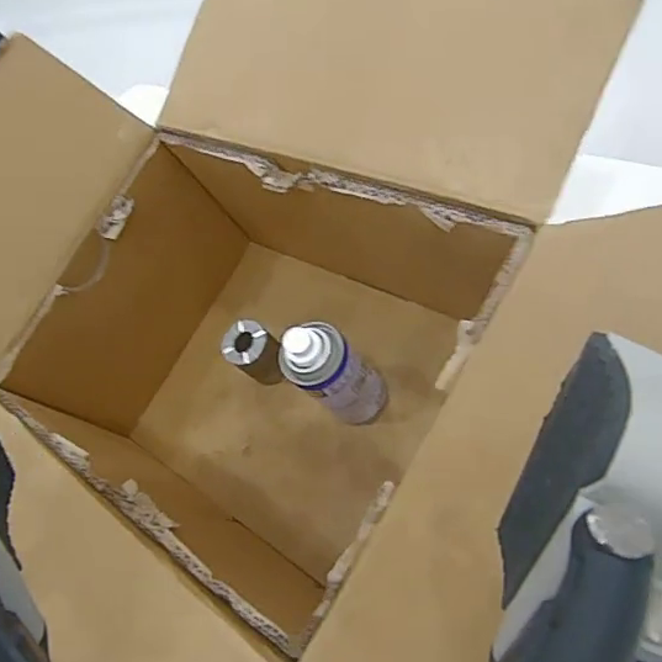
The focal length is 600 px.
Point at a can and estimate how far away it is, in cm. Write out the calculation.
Pixel: (319, 361)
Edges: (314, 396), (350, 348)
Apparent span = sqrt((350 - 314)^2 + (396 - 348)^2) = 60 px
Actual span: about 3.8 cm
Depth = focal length * actual span / apparent span = 600 * 3.8 / 60 = 38.0 cm
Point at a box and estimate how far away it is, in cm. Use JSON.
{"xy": [358, 153], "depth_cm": 34.0}
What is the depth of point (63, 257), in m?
0.434
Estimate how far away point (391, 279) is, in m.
0.451
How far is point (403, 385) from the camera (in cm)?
44.2
